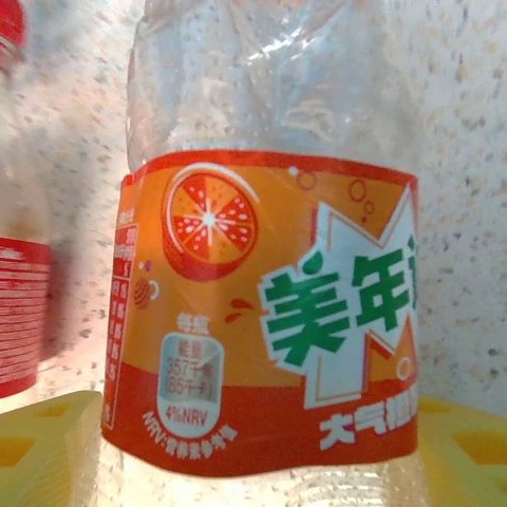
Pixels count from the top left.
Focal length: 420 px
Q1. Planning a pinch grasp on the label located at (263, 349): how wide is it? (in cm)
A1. 5.0 centimetres or so.

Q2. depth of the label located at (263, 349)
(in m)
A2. The depth is 0.059 metres.

